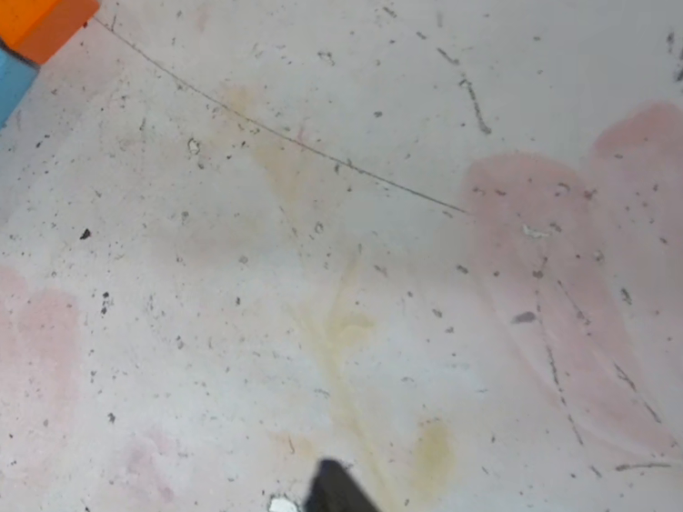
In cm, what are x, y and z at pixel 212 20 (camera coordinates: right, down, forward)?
(-4.2, -7.4, 19.8)

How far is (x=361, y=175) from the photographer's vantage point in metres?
0.21

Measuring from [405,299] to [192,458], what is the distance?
8.4cm

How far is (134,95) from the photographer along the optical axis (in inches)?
7.73

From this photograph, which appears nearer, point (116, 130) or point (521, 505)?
point (116, 130)

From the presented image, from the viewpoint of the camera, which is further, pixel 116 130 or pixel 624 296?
pixel 624 296

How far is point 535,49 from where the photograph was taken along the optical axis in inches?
8.44

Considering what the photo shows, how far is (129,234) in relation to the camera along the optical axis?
200mm

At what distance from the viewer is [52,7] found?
0.533 feet

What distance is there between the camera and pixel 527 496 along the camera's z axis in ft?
0.74

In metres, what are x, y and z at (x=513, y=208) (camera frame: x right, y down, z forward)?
(0.049, -0.015, 0.218)

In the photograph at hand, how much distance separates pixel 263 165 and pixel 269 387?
0.07m

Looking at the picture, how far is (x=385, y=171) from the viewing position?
21.1 centimetres

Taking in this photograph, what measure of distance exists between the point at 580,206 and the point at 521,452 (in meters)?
0.07

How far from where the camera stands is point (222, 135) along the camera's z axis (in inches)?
7.95

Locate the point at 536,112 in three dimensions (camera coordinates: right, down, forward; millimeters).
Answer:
(56, -43, 216)

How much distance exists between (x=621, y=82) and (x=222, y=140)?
121 millimetres

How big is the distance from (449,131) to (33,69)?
137 millimetres

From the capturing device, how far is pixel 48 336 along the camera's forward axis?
0.652 feet

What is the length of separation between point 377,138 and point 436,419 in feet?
0.27

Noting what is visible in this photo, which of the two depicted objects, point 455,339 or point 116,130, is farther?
point 455,339
